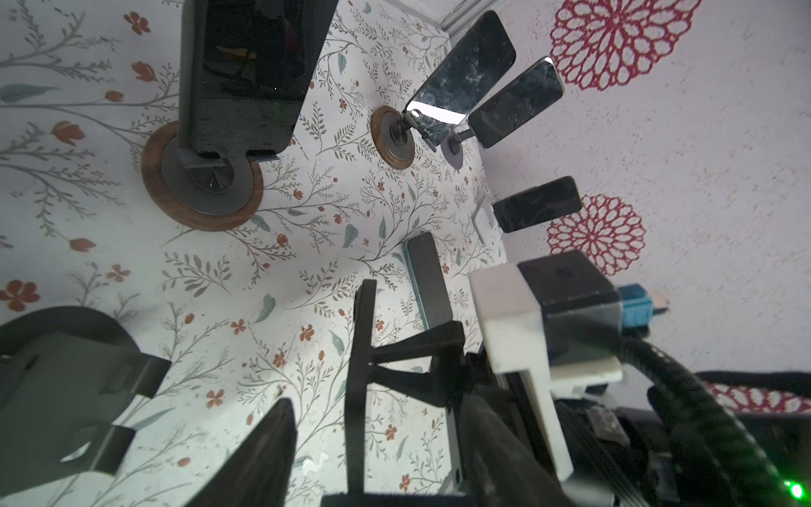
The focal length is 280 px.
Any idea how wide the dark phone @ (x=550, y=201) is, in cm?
Just about 6.7 cm.
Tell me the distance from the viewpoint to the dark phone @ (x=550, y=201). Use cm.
About 53.4 cm from the camera.
